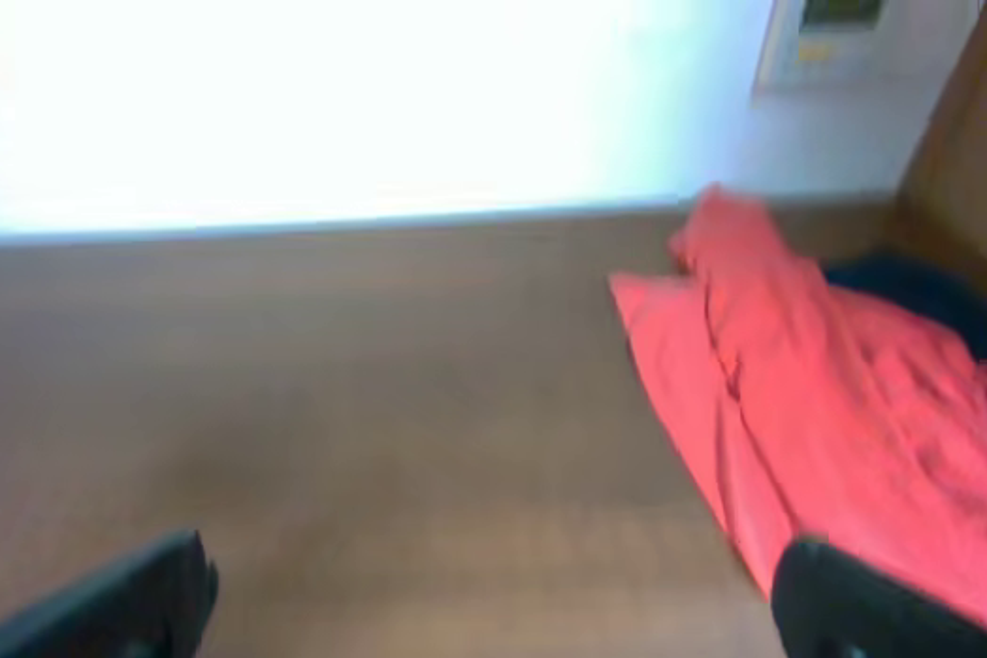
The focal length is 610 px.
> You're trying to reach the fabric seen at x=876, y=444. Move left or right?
Right.
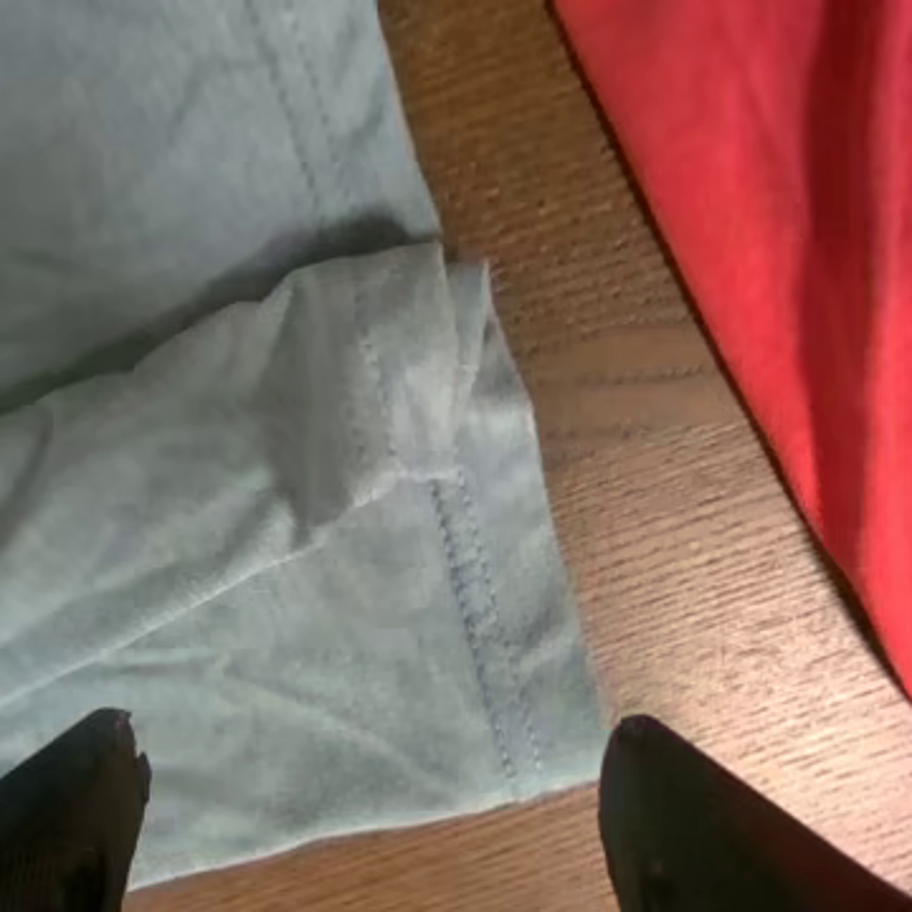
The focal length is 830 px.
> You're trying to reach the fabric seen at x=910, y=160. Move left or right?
Right.
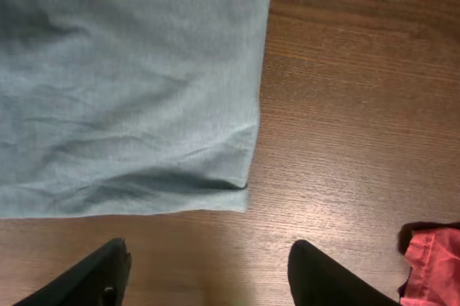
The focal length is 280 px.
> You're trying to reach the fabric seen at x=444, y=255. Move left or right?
Right.
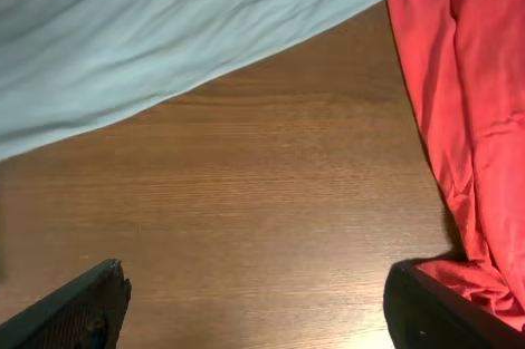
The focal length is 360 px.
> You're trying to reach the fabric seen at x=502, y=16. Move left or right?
Right.
